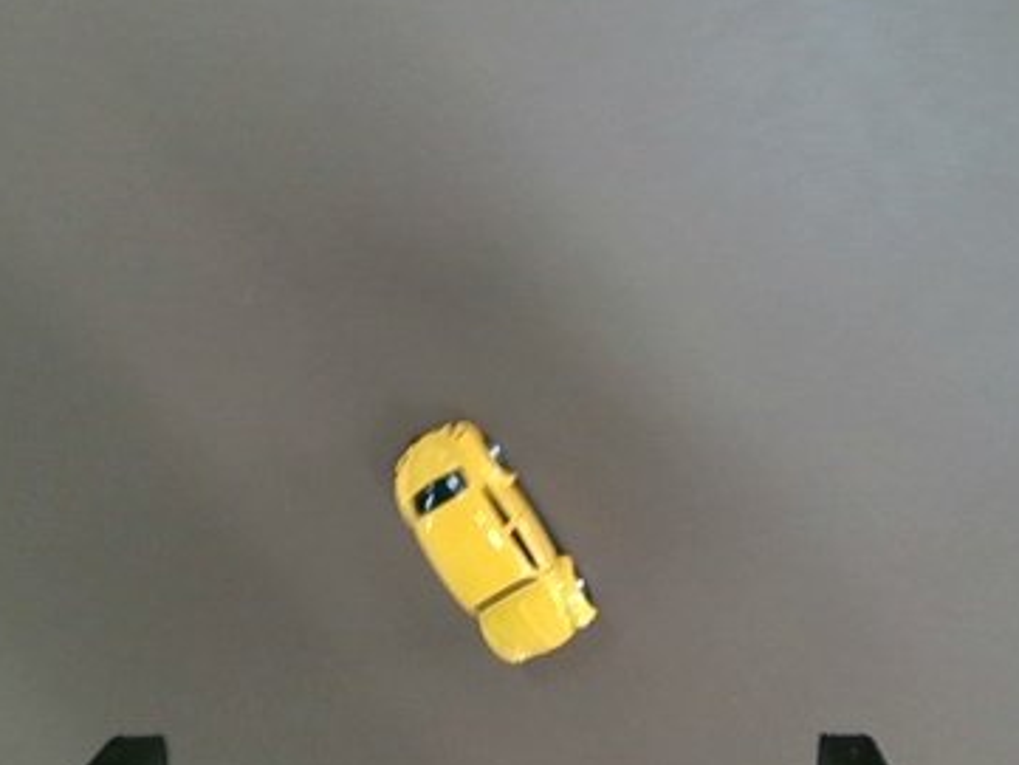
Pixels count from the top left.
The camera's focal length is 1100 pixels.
How broad is the yellow beetle car at 503,568, in metres? Answer in JSON.
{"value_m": 0.047}

What's the real length of the yellow beetle car at 503,568, longest dimension, in metres? Answer in JSON.
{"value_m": 0.105}

Range to the yellow beetle car at 503,568, in metres? Answer in JSON.
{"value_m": 0.443}

